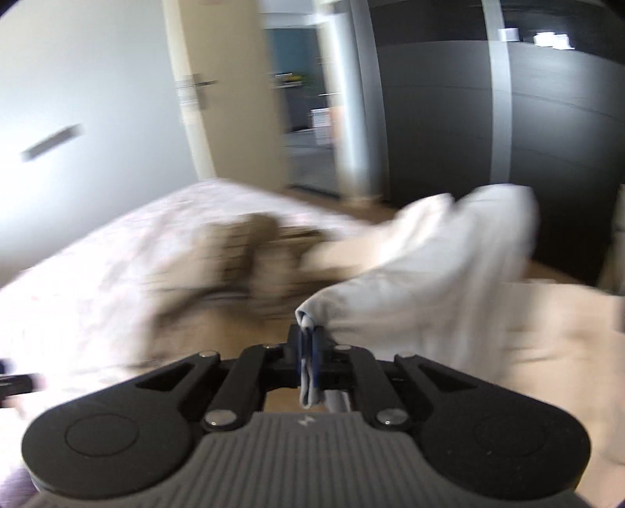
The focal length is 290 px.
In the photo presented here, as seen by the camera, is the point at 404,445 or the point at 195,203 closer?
the point at 404,445

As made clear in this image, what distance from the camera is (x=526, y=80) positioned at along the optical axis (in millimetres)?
763

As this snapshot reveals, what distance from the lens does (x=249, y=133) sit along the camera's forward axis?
2023mm

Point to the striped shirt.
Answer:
(242,250)

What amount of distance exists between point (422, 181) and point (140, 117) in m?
1.859

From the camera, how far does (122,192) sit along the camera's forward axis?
1.665m

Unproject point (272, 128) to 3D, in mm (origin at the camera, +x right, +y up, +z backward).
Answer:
(-291, 1101, -2195)

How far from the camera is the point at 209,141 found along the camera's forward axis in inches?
70.29

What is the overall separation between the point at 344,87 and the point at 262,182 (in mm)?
1034

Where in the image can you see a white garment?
(438, 270)

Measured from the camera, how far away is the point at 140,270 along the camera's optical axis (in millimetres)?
682

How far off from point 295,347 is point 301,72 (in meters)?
5.644

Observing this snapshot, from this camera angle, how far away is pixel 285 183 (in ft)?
8.165

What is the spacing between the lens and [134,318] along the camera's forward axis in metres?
0.522

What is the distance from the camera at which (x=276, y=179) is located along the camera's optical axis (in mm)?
2382

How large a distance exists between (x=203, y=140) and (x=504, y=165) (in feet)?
5.849

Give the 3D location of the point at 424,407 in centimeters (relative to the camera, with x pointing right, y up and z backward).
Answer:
(2.9, -3.6, -6.1)

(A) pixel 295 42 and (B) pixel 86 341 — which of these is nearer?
(B) pixel 86 341

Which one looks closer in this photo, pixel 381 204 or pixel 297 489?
pixel 297 489
